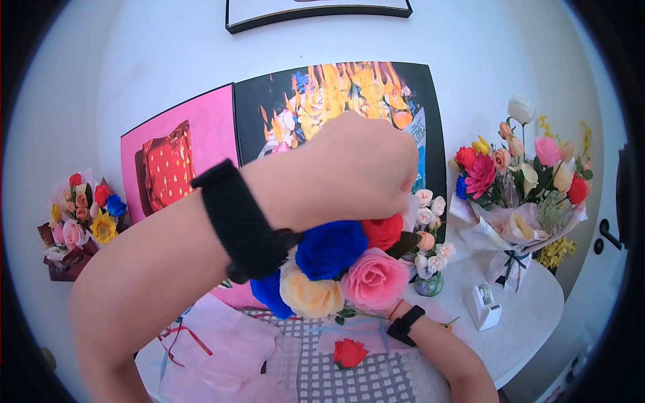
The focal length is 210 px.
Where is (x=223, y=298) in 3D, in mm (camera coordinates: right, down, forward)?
(-254, 270, 461)

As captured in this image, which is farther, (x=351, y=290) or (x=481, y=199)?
(x=481, y=199)

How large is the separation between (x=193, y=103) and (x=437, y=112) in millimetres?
579

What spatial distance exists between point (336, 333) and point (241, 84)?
1.895 ft

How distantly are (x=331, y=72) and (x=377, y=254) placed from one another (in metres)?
0.383

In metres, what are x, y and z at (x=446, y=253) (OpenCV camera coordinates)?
(0.276, 0.122, 0.372)

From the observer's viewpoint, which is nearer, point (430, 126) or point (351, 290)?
point (351, 290)

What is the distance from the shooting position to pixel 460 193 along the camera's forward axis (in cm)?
37.8

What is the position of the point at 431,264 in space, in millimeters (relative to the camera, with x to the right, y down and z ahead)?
(244, 144, 380)

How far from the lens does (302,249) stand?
0.162 metres

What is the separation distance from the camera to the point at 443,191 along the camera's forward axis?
429mm

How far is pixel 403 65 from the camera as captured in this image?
37.4cm

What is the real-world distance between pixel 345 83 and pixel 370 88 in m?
0.054

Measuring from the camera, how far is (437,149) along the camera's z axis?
411mm

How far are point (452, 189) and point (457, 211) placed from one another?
0.066 metres

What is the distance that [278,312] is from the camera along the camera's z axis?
19.1 centimetres

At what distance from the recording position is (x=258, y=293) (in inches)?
7.74

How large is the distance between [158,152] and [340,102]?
0.466m

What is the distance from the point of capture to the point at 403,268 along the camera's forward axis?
6.12 inches

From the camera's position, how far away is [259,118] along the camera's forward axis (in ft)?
1.333
